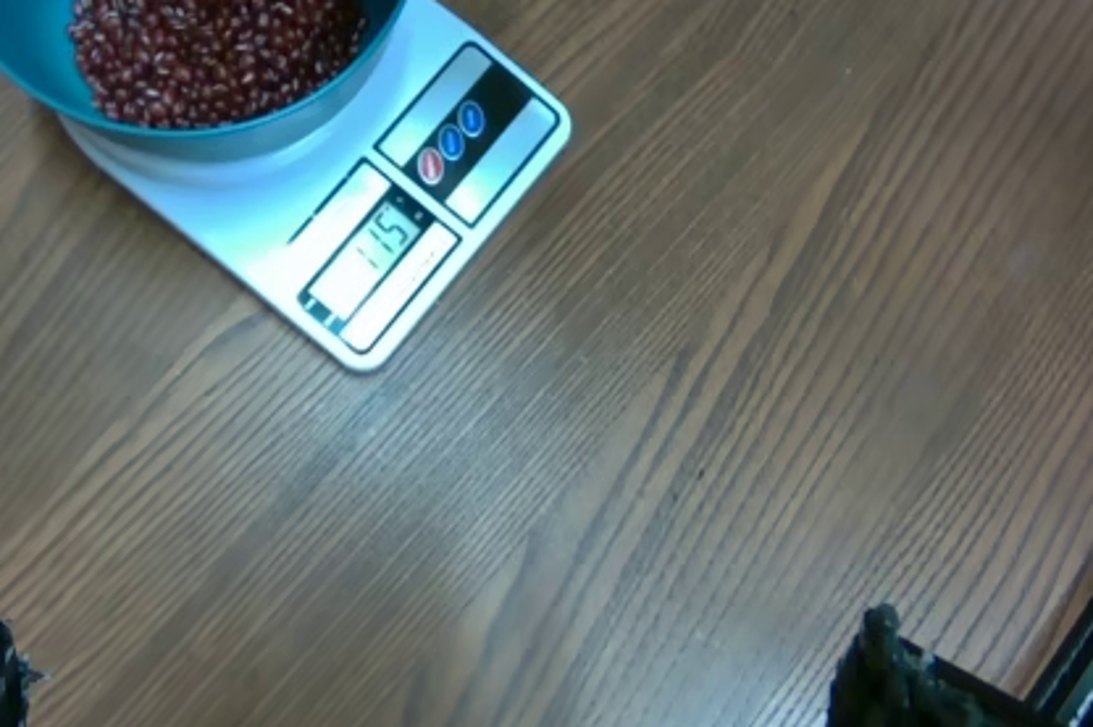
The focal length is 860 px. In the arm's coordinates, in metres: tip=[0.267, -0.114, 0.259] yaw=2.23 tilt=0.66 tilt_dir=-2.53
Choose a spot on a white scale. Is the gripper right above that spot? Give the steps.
White scale: at (350, 219)
Going straight down, the gripper lands at: (413, 575)
Offset right in the image ≈ -0.029 m
Offset up in the image ≈ 0.148 m
Image right, in the arm's axes = (cos(yaw), sin(yaw)) = (cos(2.23), sin(2.23)) = (-0.612, 0.790)
Image up, in the arm's axes = (-sin(yaw), cos(yaw)) = (-0.790, -0.612)
Move = offset right × image right + offset up × image up = -0.029 × (-0.612, 0.790) + 0.148 × (-0.790, -0.612) = (-0.099, -0.113) m
Goal = tip + move = (0.267, -0.114) + (-0.099, -0.113) = (0.168, -0.227) m
Length of the move = √((-0.099)² + (-0.113)²) = 0.150 m
Lined up (within 0.02 m)? 0.150 ≥ 0.02, so no
